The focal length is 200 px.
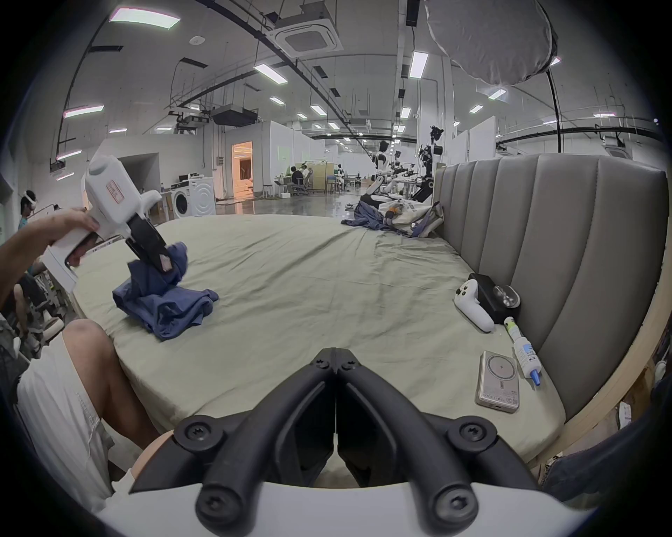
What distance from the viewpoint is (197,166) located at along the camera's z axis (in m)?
5.792

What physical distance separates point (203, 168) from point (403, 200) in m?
8.287

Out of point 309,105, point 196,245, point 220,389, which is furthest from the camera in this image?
point 309,105

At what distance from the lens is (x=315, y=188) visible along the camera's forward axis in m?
6.889

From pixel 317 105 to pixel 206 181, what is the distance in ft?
19.170

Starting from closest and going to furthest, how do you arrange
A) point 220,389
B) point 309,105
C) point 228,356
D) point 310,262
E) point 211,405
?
1. point 211,405
2. point 220,389
3. point 228,356
4. point 310,262
5. point 309,105

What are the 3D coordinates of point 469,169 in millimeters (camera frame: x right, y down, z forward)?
(467, -349, 538)

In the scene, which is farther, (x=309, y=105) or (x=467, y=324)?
(x=309, y=105)

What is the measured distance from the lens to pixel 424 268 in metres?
0.527

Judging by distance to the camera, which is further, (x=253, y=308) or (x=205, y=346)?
(x=253, y=308)

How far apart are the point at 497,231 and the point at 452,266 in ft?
0.589

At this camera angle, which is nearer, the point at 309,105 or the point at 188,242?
the point at 188,242

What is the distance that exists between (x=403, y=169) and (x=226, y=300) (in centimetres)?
441.9

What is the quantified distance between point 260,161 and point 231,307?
7.568 meters

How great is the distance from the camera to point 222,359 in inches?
9.34

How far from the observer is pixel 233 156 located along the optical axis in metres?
6.215

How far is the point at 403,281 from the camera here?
0.460 metres

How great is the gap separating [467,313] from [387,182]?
14.223 ft

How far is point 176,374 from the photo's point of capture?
0.191 meters

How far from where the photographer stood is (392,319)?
1.105 feet

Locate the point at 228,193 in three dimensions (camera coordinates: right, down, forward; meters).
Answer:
(-4.236, -2.976, 6.729)

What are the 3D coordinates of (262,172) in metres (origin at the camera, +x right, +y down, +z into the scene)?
(-2.673, -3.515, 6.379)

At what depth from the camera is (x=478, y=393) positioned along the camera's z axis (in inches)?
6.99
